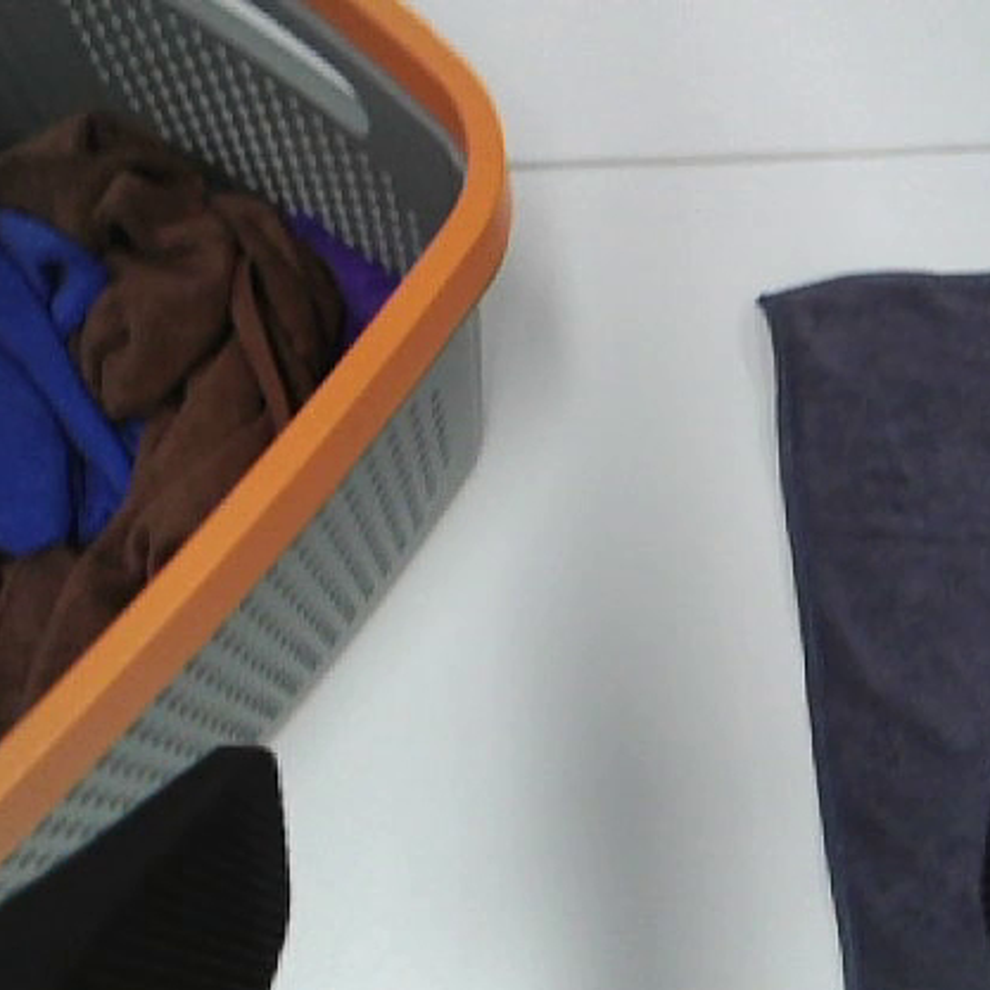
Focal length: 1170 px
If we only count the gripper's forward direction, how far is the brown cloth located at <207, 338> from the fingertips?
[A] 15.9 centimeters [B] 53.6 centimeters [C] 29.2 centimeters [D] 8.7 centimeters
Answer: C
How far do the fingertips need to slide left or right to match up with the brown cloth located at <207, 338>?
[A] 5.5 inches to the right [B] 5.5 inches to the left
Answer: B
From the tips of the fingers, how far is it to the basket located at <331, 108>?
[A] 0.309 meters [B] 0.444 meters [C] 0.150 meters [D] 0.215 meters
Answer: A
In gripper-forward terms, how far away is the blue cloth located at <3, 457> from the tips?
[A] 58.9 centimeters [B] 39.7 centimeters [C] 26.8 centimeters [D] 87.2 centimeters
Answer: C
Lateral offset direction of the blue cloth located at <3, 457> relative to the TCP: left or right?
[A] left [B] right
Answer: A
